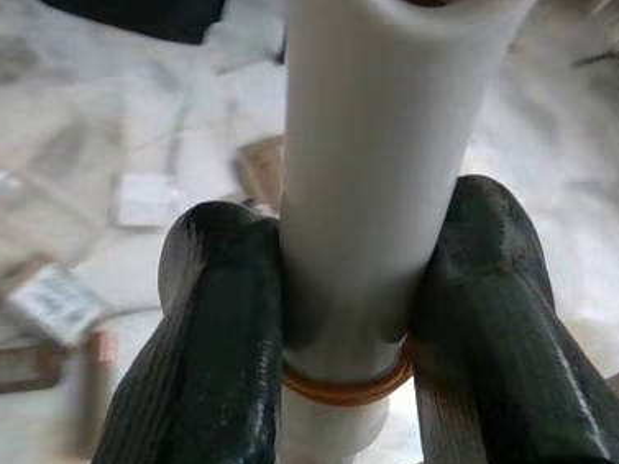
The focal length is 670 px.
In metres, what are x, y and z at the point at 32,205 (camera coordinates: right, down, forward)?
(-0.382, -0.037, 0.914)

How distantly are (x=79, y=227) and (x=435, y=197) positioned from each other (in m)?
0.922

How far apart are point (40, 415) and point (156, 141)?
0.483 meters

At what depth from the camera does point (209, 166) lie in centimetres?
113.3

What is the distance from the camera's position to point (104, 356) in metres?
0.831

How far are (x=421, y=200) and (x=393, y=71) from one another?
17 mm

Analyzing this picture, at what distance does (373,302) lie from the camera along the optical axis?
8.5 centimetres

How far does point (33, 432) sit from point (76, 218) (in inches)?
11.69

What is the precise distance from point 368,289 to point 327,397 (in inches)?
0.95

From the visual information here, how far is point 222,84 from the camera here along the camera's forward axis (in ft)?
4.164

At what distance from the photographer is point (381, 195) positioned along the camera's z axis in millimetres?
72

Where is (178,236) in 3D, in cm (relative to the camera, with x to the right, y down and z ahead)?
(-2.2, 0.1, 11.5)

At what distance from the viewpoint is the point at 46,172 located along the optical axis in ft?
3.124

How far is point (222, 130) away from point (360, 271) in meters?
1.147

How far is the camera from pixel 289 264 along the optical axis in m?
0.085

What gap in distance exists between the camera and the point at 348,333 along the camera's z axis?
3.55 inches

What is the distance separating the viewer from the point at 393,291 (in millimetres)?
85

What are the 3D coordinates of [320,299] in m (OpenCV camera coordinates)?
(0.002, 0.009, 0.086)
